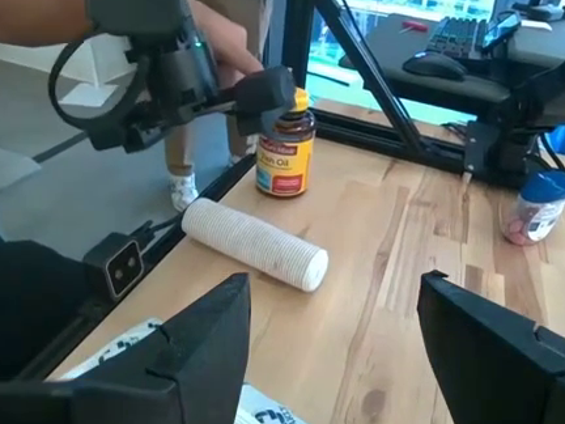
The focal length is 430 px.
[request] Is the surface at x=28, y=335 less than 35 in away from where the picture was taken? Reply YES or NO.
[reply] YES
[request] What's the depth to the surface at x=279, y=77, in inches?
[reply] about 13.7 in
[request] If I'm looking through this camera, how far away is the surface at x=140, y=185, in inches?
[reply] about 80.5 in
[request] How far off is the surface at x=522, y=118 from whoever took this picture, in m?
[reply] about 0.579 m
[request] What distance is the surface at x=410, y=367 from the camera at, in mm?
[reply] about 372 mm
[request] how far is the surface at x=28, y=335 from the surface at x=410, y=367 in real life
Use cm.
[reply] about 38.0 cm
